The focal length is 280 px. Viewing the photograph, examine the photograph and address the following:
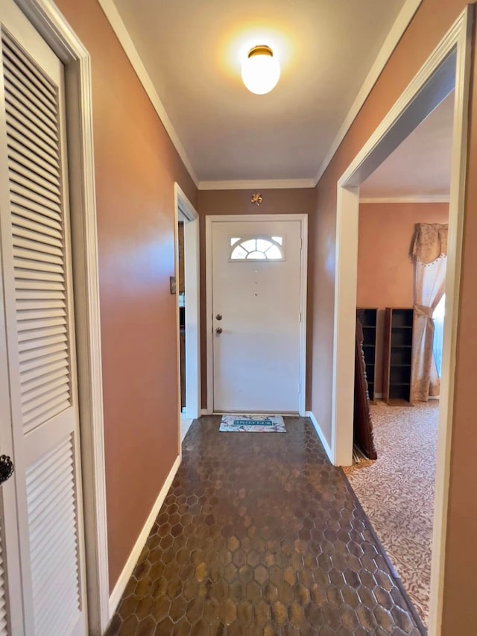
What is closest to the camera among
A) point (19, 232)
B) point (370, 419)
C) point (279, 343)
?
point (19, 232)

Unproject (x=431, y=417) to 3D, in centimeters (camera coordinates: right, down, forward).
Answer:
(203, 104, 293)

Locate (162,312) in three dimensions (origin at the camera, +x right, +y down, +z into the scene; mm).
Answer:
(-476, -37, 1743)

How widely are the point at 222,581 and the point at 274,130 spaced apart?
256cm

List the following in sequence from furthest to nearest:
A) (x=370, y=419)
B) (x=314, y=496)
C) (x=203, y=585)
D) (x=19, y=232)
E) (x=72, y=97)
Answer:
1. (x=370, y=419)
2. (x=314, y=496)
3. (x=203, y=585)
4. (x=72, y=97)
5. (x=19, y=232)

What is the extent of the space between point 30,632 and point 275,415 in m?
2.39

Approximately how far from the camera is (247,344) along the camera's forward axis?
2922 millimetres

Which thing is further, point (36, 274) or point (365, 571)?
point (365, 571)

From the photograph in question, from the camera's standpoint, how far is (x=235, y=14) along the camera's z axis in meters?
1.12

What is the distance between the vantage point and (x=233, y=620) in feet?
3.59

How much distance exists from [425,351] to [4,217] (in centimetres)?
391

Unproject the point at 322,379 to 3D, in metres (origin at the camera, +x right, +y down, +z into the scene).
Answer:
(0.74, 0.55, 2.48)

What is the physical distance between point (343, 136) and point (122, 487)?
2402 millimetres

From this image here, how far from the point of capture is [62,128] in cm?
88

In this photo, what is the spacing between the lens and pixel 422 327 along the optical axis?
3340 mm

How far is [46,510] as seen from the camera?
818mm

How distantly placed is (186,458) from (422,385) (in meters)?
2.89

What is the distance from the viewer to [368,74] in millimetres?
1413

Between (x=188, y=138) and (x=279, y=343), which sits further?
(x=279, y=343)

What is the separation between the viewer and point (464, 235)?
78 cm

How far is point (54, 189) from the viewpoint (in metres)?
0.86

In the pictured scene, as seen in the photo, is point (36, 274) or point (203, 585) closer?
point (36, 274)

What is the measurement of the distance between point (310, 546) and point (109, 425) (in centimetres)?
118
